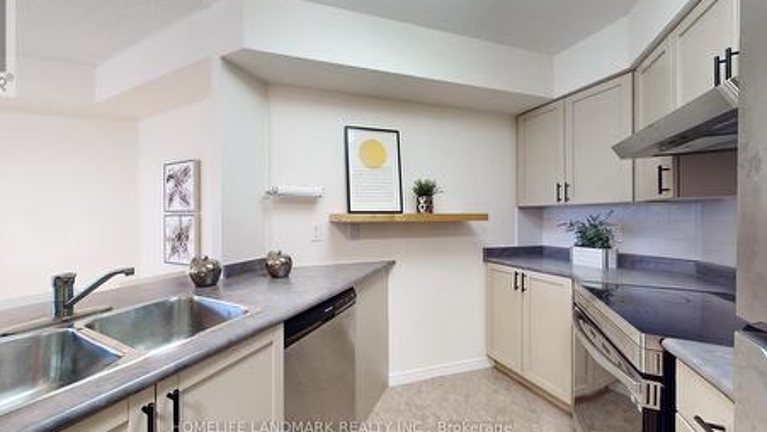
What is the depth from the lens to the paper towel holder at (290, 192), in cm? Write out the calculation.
Edge pixels: (265, 190), (323, 192)
True size across the line of sight ≈ 39.2 cm
Apparent size = sqrt((323 - 265)^2 + (192 - 190)^2) = 58 px
Focal length ≈ 340 px
Depth = focal length * true size / apparent size = 340 * 39.2 / 58 = 229.8 cm
